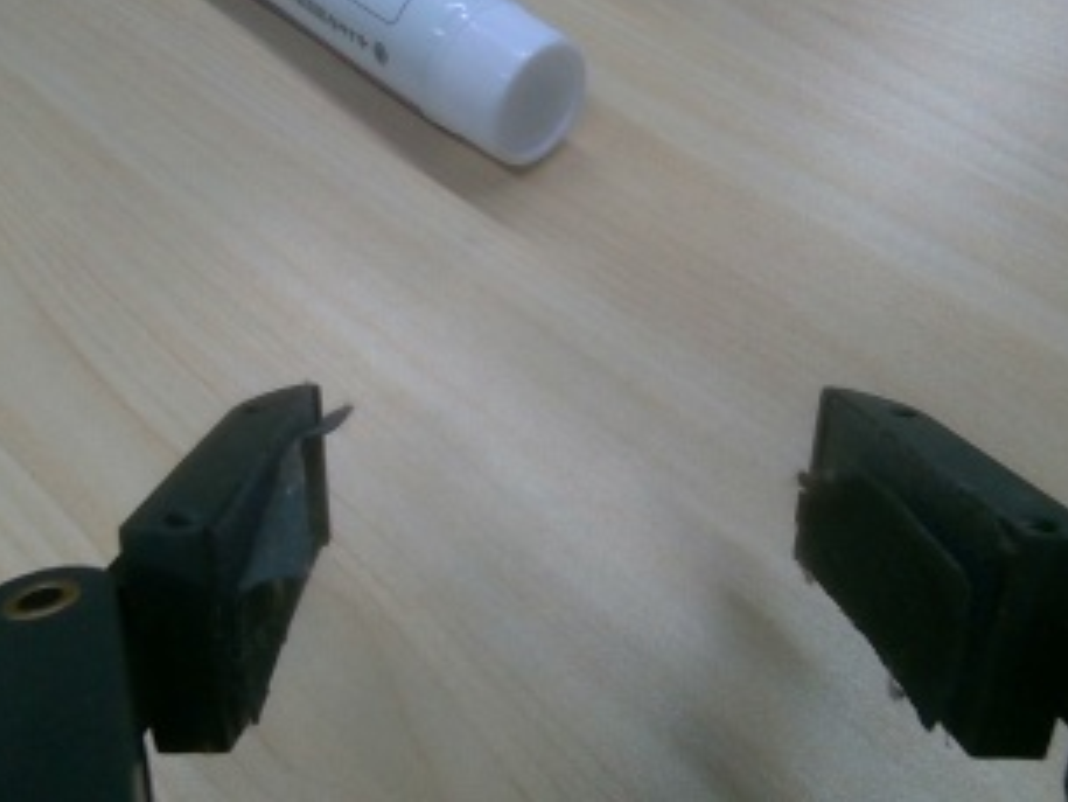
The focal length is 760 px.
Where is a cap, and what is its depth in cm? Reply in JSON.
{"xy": [505, 92], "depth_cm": 14.9}
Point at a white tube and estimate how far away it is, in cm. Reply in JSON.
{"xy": [418, 22], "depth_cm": 15.4}
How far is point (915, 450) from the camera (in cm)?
7.7
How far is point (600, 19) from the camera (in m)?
0.197
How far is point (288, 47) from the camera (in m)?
0.196
